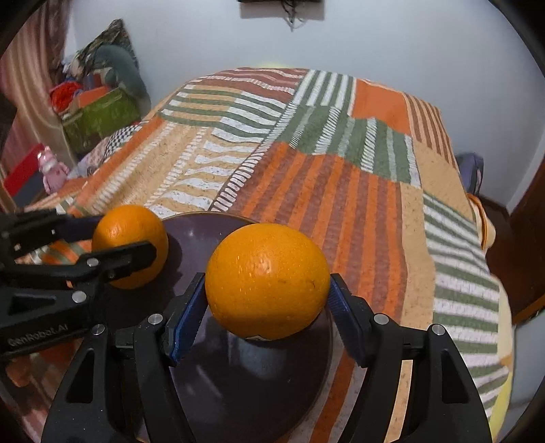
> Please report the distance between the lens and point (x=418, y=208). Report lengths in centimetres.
19.4
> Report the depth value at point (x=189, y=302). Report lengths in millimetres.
84
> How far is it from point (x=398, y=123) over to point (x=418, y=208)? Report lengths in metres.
0.183
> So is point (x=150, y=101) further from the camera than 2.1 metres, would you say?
no
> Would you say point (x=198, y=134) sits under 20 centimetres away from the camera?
no
